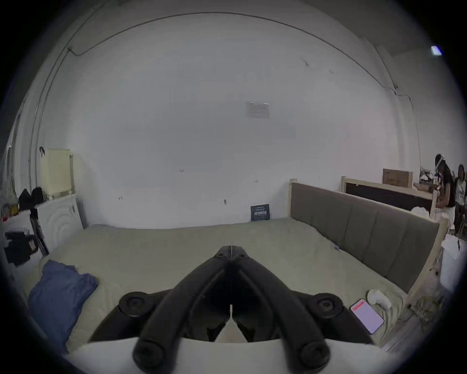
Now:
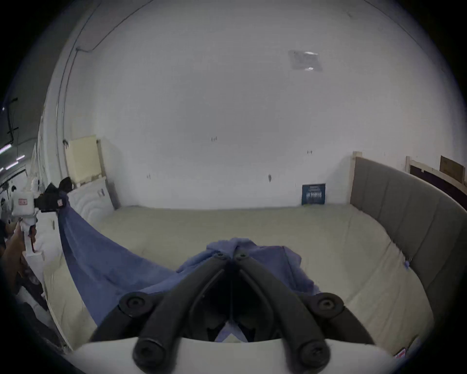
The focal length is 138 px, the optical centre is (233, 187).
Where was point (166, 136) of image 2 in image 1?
[140, 163]
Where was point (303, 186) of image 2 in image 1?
[252, 207]
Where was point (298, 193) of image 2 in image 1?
[248, 213]
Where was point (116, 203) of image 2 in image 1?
[84, 222]
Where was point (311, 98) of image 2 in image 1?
[258, 140]
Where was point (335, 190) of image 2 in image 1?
[277, 208]
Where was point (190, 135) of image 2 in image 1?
[161, 165]
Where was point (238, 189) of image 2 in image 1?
[199, 211]
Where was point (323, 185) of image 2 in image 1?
[267, 205]
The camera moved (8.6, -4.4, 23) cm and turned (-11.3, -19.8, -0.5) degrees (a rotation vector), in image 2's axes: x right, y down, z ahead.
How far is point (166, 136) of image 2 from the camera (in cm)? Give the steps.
Match in image 1: (140, 163)
Lens distortion: too large to triangulate
Estimated depth ≈ 89.5 cm
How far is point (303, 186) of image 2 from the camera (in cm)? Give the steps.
Match in image 1: (252, 207)
Lens distortion: too large to triangulate
Estimated depth ≈ 85.4 cm
